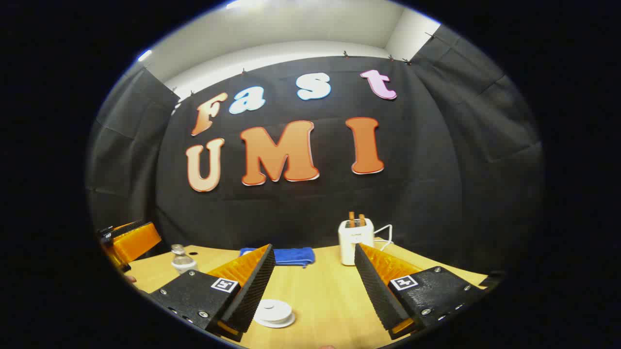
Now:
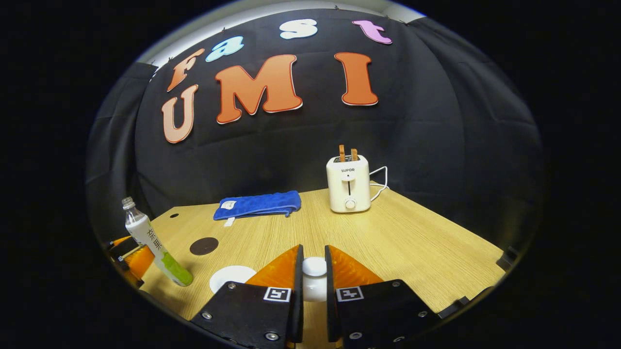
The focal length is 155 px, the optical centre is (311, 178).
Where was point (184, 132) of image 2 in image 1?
[210, 184]
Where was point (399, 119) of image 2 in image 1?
[402, 180]
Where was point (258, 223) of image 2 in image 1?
[279, 272]
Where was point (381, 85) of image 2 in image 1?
[386, 149]
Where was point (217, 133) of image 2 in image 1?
[241, 190]
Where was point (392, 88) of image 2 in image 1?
[396, 152]
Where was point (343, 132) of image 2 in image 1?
[353, 198]
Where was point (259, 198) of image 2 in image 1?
[277, 253]
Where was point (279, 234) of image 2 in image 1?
[298, 284]
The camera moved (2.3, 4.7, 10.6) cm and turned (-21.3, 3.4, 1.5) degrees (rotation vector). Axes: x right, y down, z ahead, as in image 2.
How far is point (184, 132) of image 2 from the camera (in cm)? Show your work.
Match in image 1: (210, 184)
Lens distortion: too large to triangulate
Estimated depth ≈ 54.2 cm
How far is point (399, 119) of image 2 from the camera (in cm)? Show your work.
Match in image 1: (402, 180)
Lens distortion: too large to triangulate
Estimated depth ≈ 58.7 cm
